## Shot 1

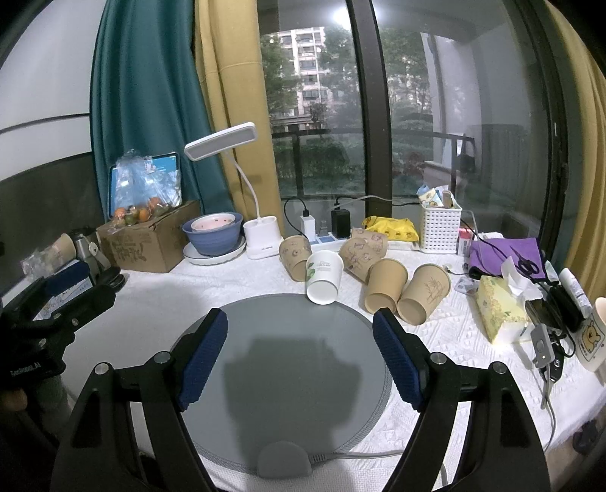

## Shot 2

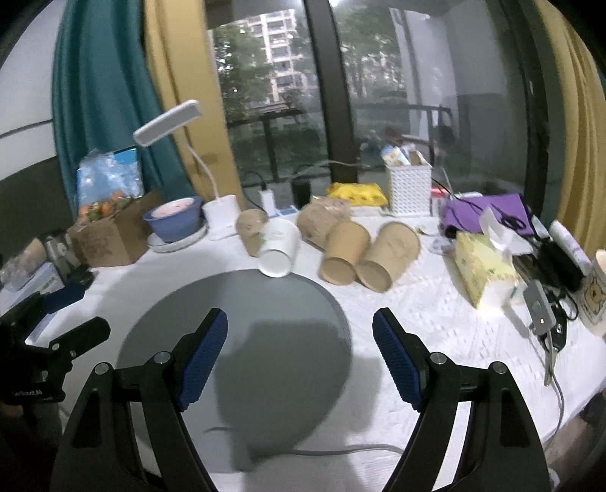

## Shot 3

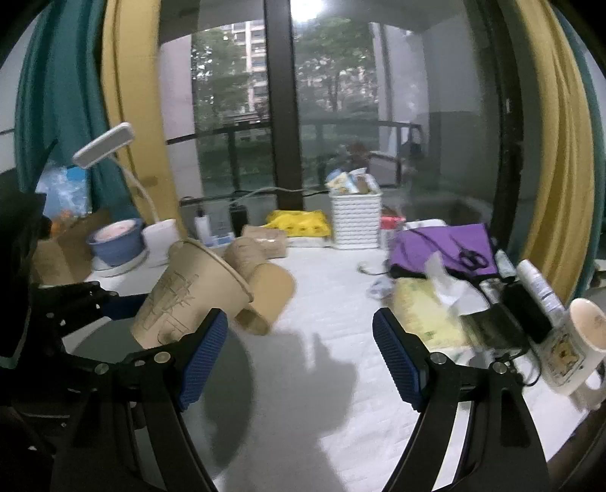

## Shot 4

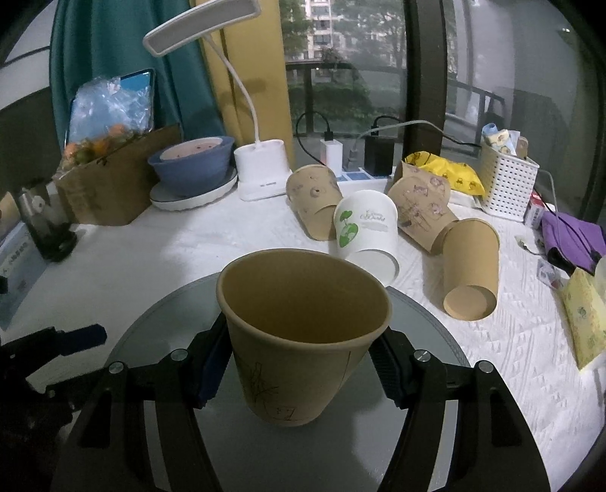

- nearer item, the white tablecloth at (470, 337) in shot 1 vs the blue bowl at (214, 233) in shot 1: The white tablecloth.
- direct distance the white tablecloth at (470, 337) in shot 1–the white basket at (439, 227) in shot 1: 29.1 cm.
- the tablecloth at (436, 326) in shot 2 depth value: 22.1 cm.
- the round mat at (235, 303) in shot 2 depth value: 31.8 cm.
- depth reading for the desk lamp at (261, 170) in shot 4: 39.0 cm.
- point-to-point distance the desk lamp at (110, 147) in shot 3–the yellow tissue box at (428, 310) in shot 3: 55.7 cm.
